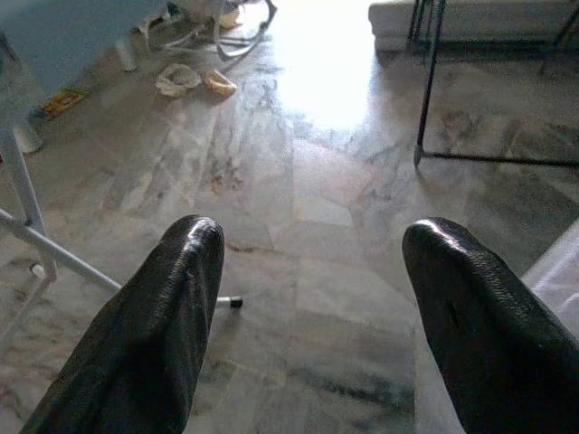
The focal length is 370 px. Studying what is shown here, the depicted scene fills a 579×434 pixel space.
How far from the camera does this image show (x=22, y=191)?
54.1cm

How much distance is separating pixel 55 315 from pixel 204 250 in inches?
38.12

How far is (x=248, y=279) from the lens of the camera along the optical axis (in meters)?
0.867

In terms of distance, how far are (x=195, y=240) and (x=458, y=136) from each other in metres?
1.225

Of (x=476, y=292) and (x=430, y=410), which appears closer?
(x=476, y=292)

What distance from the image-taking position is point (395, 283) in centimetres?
82.7

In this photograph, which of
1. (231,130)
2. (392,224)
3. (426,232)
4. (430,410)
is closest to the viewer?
(426,232)

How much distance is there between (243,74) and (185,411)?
1.600 metres

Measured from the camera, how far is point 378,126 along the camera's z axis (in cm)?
121.8

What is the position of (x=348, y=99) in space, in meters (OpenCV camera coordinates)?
(0.212, -0.430, 1.341)

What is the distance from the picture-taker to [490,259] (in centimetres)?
7.3

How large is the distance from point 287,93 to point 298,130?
0.811 feet

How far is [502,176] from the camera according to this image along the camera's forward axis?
1.006m

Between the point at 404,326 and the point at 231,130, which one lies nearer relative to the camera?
the point at 404,326

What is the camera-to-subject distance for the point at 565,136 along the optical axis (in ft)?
3.605

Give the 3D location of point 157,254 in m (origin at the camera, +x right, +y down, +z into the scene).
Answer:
(-0.028, 0.008, 0.076)

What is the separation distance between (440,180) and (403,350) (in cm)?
51.0

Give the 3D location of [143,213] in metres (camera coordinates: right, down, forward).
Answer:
(-0.420, -0.006, 1.040)

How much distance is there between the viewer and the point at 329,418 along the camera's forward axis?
26.03 inches

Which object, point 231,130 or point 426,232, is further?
point 231,130

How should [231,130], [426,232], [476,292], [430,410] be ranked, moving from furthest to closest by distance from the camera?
[231,130]
[430,410]
[426,232]
[476,292]

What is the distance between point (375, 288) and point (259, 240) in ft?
1.031

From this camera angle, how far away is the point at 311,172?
109.2 cm
